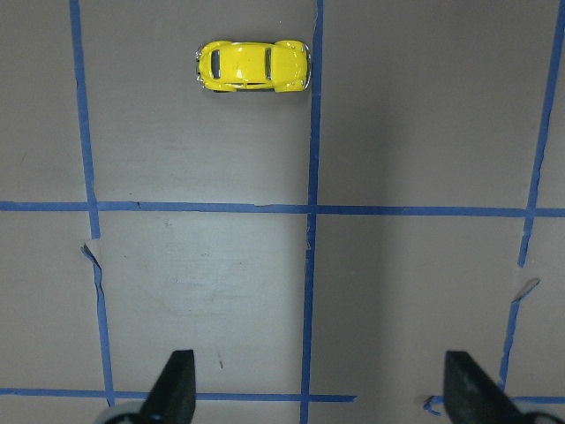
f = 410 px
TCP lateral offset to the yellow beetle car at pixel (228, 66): Left by 2.6in
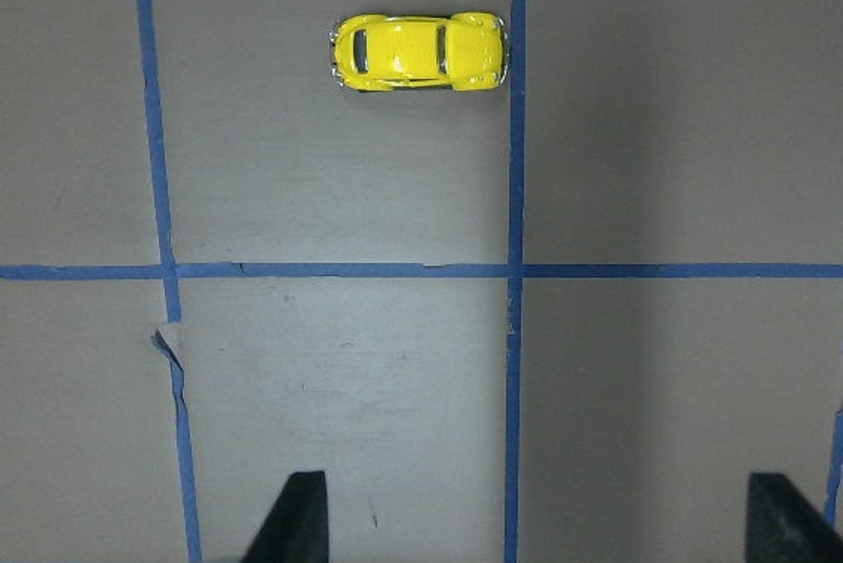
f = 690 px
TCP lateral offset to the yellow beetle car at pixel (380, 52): Left by 2.9in
